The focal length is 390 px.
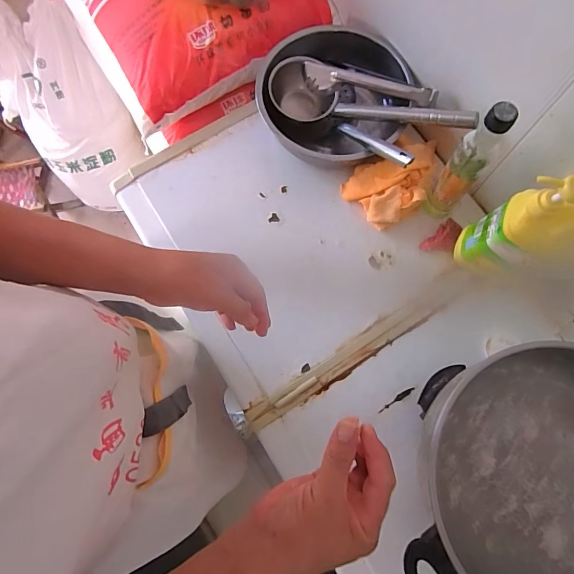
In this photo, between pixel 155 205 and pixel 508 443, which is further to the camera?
pixel 155 205

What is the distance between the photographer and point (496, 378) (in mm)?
494

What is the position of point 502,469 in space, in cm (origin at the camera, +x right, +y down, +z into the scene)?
(25.8, 21.9, 47.0)

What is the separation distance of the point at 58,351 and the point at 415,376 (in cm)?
52.8

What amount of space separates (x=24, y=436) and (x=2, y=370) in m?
0.041

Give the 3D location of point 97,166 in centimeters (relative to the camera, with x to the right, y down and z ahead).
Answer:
(-64.9, -41.3, 133.9)

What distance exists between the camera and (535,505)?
45.8 cm

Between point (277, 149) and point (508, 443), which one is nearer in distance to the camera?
point (508, 443)

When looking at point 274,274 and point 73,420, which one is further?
point 274,274

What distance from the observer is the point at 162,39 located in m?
0.699

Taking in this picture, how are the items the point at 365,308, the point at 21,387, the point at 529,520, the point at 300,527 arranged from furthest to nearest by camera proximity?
1. the point at 365,308
2. the point at 529,520
3. the point at 300,527
4. the point at 21,387

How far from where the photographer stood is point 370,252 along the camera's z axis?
67.4 centimetres

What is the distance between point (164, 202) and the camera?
703 millimetres

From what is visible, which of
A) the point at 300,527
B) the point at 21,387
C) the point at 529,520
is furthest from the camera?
the point at 529,520

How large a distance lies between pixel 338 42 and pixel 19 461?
775 millimetres

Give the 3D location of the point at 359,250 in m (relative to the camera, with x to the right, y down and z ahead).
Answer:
(0.125, -0.063, 0.674)

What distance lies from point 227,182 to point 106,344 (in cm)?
45.2

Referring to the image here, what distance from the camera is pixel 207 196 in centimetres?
69.4

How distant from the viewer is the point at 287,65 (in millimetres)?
692

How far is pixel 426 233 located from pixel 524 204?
21.6cm

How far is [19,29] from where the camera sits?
1.126 m

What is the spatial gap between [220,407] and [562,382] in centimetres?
65.2

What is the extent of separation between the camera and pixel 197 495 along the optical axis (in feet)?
1.879
